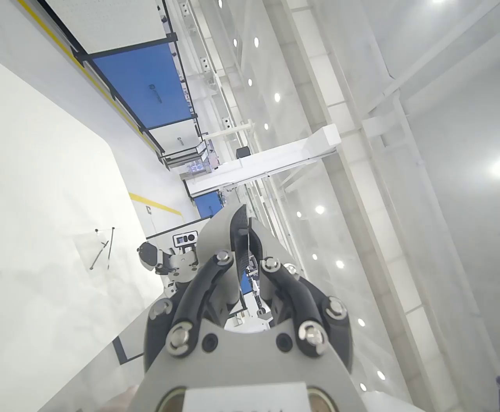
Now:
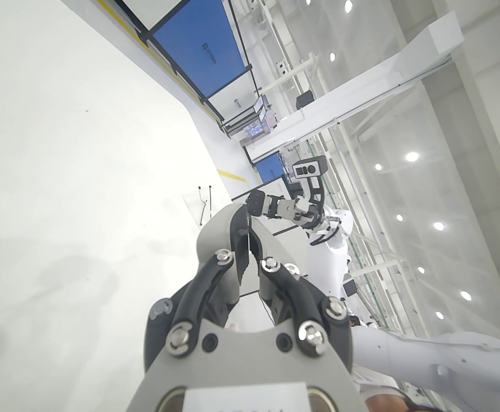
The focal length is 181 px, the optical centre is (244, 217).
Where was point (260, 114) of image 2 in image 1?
[202, 155]
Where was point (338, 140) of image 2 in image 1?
[269, 189]
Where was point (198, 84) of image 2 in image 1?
[139, 114]
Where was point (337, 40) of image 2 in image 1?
[269, 116]
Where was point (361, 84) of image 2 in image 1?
[284, 150]
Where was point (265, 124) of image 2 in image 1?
[207, 164]
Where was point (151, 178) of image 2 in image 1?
[38, 218]
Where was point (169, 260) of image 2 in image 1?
[40, 307]
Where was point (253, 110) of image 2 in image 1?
[195, 151]
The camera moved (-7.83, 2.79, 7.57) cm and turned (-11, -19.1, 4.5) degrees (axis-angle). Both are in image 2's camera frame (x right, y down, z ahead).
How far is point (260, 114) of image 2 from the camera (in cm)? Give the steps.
Same point in image 1: (202, 155)
Lens distortion: small
With the camera's turn undone = (202, 155) rotated by (11, 19.1, -4.5) degrees = (256, 116)
Disparity in x = 256 − 260 = -4 px, too small to triangulate
Depth ≈ 342.9 cm
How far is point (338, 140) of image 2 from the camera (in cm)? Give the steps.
Same point in image 1: (269, 189)
Lens distortion: small
With the camera's turn undone = (269, 189) rotated by (11, 19.1, -4.5) degrees = (335, 141)
Disparity in x = 335 − 338 = -3 px, too small to triangulate
Depth ≈ 403.5 cm
